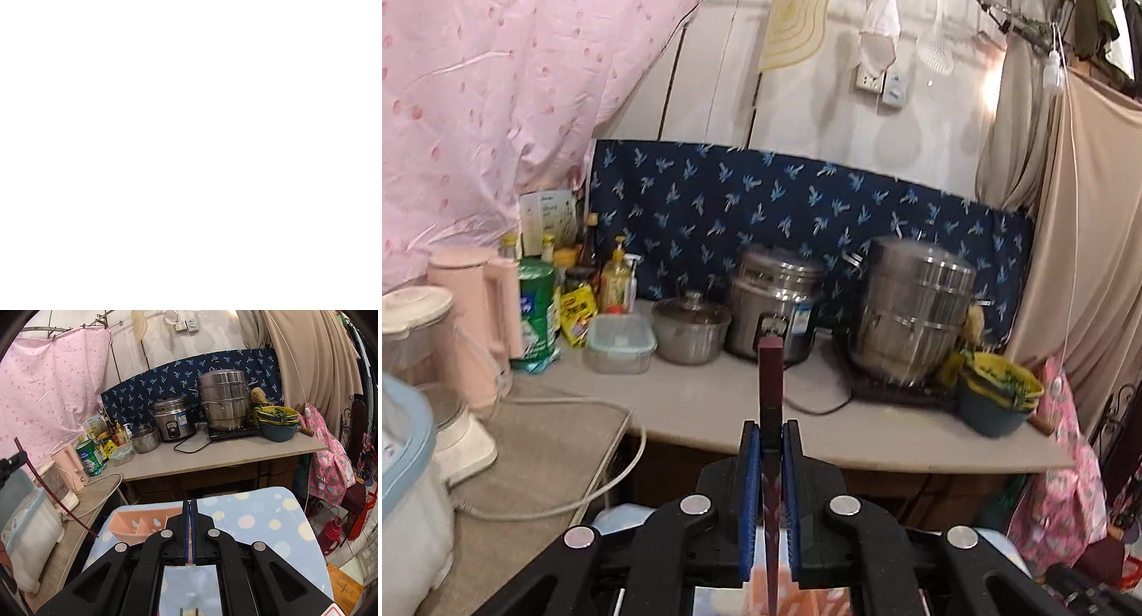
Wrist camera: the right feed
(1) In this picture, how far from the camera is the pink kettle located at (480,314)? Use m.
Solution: It's about 0.46 m away.
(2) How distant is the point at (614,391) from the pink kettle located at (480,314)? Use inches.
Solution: I'd say 12 in.
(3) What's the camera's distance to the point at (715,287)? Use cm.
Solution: It's 118 cm away.
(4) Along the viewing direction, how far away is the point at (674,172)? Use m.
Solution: 1.06 m or so.
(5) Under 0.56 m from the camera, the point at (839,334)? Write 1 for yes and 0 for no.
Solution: 0
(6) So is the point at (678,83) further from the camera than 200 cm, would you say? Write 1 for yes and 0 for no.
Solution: 0
